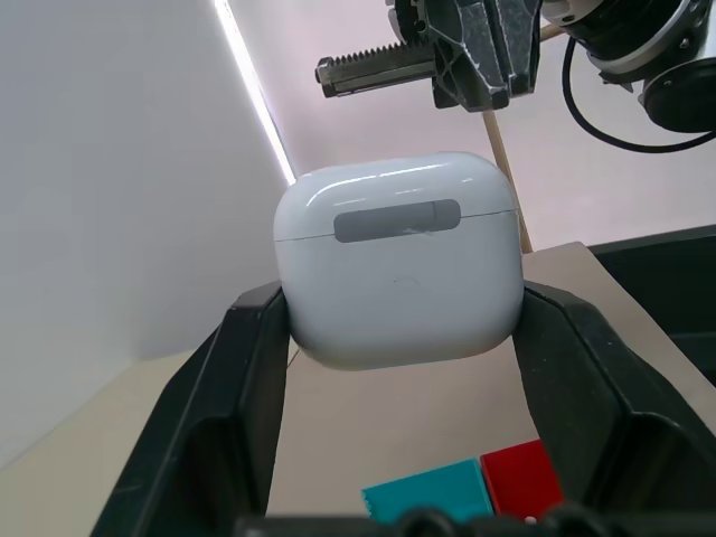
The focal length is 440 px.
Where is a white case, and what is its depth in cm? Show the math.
Pixel: (398, 251)
Opposite edges: (281, 277), (518, 246)
Size in the image = sqrt((518 - 281)^2 + (277 - 246)^2) = 239 px
Physical size: about 4.7 cm
Distance from the camera = focal length * physical size / size in the image = 440 * 4.7 / 239 = 8.7 cm
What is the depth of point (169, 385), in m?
0.065
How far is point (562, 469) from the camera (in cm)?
7.4
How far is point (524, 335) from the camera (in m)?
0.094
